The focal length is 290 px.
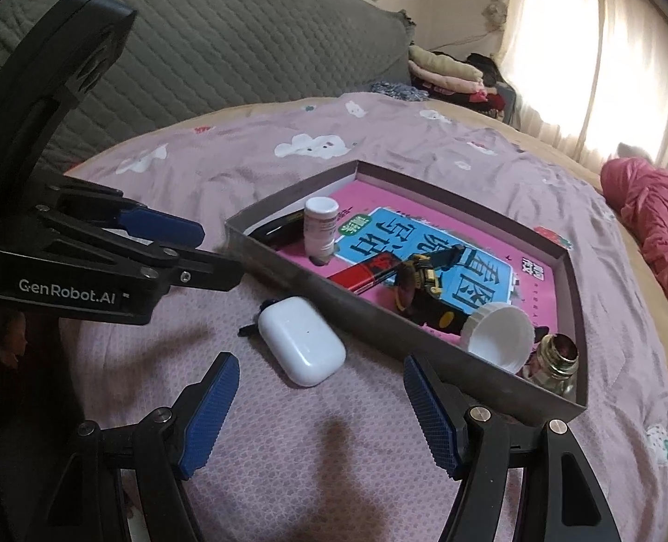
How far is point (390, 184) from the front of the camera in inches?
14.03

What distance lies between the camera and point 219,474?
0.373ft

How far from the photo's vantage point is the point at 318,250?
238 millimetres

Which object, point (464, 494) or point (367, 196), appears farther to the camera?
point (367, 196)

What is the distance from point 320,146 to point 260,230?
314mm

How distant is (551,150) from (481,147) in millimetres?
900

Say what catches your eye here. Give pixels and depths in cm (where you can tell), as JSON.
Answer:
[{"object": "yellow-black watch", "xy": [422, 284], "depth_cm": 17.2}, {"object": "white cap", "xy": [498, 335], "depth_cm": 14.8}, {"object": "white earbud case", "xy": [302, 340], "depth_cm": 17.1}, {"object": "white pill bottle", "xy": [321, 229], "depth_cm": 22.3}, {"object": "small glass bottle", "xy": [558, 358]}, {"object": "shallow box tray", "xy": [375, 321], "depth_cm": 17.3}]

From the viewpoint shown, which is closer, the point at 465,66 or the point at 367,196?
the point at 367,196

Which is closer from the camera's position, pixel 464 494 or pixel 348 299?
pixel 464 494

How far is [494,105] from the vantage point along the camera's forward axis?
1606 millimetres

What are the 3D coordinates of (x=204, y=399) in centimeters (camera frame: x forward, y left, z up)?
(7.8, 4.1, -4.1)

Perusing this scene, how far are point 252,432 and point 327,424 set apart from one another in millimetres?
43

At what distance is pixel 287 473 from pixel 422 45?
264.9 centimetres

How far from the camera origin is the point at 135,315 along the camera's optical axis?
76mm

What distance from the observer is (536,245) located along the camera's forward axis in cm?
28.1

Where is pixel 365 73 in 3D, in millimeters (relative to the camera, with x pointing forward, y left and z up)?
(1157, -160, 968)

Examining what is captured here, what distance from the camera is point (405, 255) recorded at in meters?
0.257

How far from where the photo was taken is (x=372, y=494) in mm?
115
